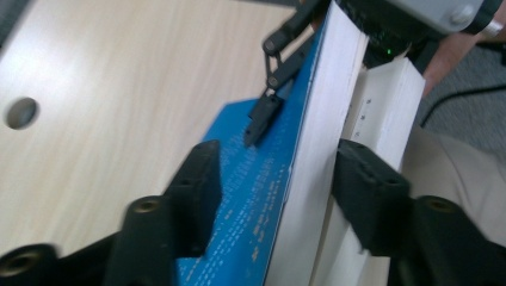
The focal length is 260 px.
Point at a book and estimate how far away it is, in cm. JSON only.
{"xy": [310, 155], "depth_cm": 11.5}
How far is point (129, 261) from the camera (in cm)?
5.2
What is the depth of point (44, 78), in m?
0.382
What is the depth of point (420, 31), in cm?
12.4
